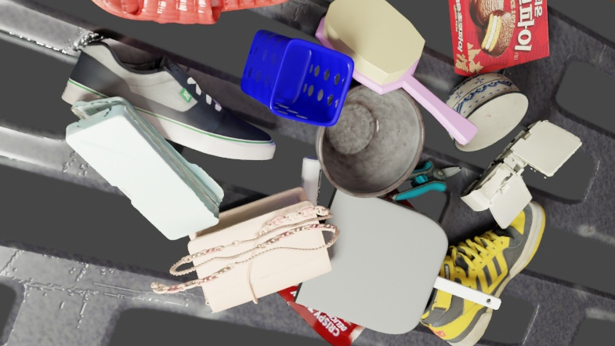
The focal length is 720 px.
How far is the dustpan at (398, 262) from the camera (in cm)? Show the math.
Edges: (333, 246), (499, 305)
Actual size parallel to the image plane ≈ 22.8 cm
Size in the image = sqrt((499 - 333)^2 + (305 - 246)^2) = 176 px
Distance from the camera = focal length * actual size / size in the image = 720 * 22.8 / 176 = 93.3 cm
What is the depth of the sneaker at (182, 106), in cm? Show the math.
Edges: (70, 72), (276, 147)
Actual size parallel to the image plane ≈ 23.8 cm
Size in the image = sqrt((276 - 70)^2 + (147 - 72)^2) = 219 px
Distance from the camera = focal length * actual size / size in the image = 720 * 23.8 / 219 = 78.2 cm
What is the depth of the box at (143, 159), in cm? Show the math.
Edges: (76, 102), (209, 228)
Actual size parallel to the image plane ≈ 19.1 cm
Size in the image = sqrt((209 - 76)^2 + (228 - 102)^2) = 183 px
Distance from the camera = focal length * actual size / size in the image = 720 * 19.1 / 183 = 75.1 cm
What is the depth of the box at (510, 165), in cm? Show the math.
Edges: (557, 125), (478, 211)
Actual size parallel to the image plane ≈ 15.5 cm
Size in the image = sqrt((557 - 478)^2 + (211 - 125)^2) = 117 px
Distance from the camera = focal length * actual size / size in the image = 720 * 15.5 / 117 = 95.4 cm
